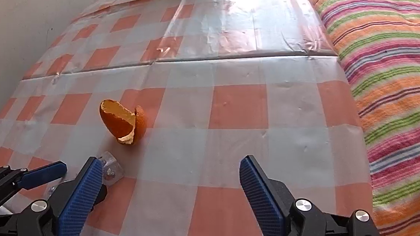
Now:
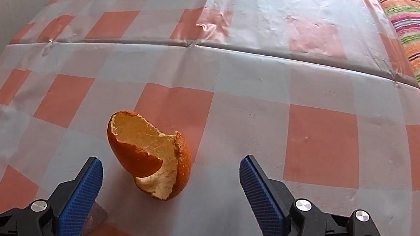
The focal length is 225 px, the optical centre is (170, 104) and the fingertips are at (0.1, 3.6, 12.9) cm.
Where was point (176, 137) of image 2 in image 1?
[136, 108]
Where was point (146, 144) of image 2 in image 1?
[121, 115]
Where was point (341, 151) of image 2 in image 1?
[252, 107]
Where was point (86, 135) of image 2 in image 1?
[88, 125]
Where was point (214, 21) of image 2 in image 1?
[169, 45]
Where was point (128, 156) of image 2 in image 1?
[111, 122]
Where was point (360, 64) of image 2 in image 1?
[274, 51]
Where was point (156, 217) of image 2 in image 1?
[129, 159]
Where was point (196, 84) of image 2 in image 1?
[155, 85]
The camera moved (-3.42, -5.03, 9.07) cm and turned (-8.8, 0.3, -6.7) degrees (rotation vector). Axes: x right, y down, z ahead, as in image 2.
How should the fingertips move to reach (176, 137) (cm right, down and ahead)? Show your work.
In image 1: (136, 108)
Lens distortion: small
Without the rotation = (136, 108) rotated by (8.8, -0.3, 6.7) degrees = (136, 69)
Parallax in y = 69 − 137 = -68 px
Pixels from centre = 69 − 104 = -35 px
Depth = (focal length × move down − pixels from centre × move ahead) / parallax = (225 × (-5.03) − (-35) × 9.07) / (-68) = (-1131.75 − (-317.45)) / (-68) = -814.3 / (-68) = 12.0 cm
Right of the camera = (x − centre x) × depth / focal length = (176 − 170) × 12.0 / 225 = 0.3 cm
Down from the camera = (y − centre y) × depth / focal length = (137 − 104) × 12.0 / 225 = 1.8 cm
Offset = (right, down, depth) − fingertips = (0.3, 1.8, 12.0) − (0.1, 3.6, 12.9) = (0.2, -1.8, -0.9) cm
Between the fingers? no
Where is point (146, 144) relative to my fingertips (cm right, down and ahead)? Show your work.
In image 1: (121, 115)
Lens distortion: small
Without the rotation = (121, 115) rotated by (8.8, -0.3, 6.7) degrees = (121, 74)
Parallax in y = 74 − 144 = -70 px
Pixels from centre = 74 − 104 = -30 px
Depth = (focal length × move down − pixels from centre × move ahead) / parallax = (225 × (-5.03) − (-30) × 9.07) / (-70) = (-1131.75 − (-272.1)) / (-70) = -859.65 / (-70) = 12.3 cm
Right of the camera = (x − centre x) × depth / focal length = (146 − 170) × 12.3 / 225 = -1.3 cm
Down from the camera = (y − centre y) × depth / focal length = (144 − 104) × 12.3 / 225 = 2.2 cm
Offset = (right, down, depth) − fingertips = (-1.3, 2.2, 12.3) − (0.1, 3.6, 12.9) = (-1.4, -1.4, -0.6) cm
Between the fingers? maybe
